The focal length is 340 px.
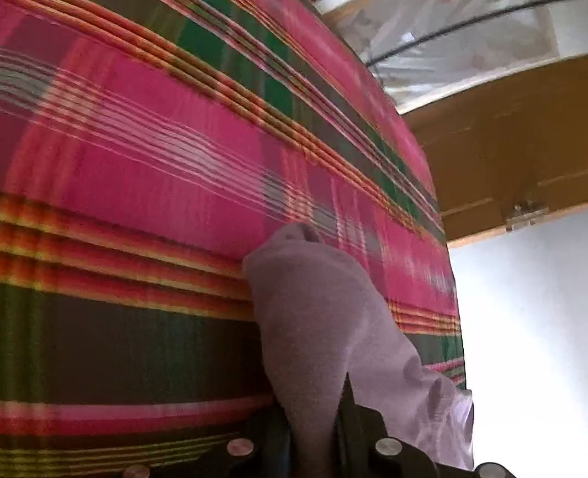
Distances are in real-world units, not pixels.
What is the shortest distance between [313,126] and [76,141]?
0.209 meters

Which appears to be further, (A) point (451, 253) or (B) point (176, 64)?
(A) point (451, 253)

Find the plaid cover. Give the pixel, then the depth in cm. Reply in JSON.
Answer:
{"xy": [69, 180], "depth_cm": 10.9}

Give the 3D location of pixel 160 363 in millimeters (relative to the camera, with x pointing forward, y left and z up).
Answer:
(117, 52, -46)

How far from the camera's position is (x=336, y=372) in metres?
0.097

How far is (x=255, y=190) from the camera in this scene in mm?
196

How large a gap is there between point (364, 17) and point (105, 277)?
69.41 inches

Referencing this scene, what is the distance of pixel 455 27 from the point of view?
135.8 cm

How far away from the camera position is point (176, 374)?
0.394 feet

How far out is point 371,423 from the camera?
0.084 metres

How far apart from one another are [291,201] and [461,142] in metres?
1.504

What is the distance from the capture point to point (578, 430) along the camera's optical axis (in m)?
0.771

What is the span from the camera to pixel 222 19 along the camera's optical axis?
227 millimetres

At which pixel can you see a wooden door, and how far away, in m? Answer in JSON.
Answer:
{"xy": [555, 141], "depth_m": 1.065}

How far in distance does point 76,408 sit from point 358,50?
6.170 feet

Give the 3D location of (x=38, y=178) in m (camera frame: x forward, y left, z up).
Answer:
(0.098, 0.094, 0.026)

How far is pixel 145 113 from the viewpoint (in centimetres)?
14.7

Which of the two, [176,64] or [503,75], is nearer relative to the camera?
[176,64]

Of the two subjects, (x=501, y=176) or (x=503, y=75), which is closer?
(x=501, y=176)
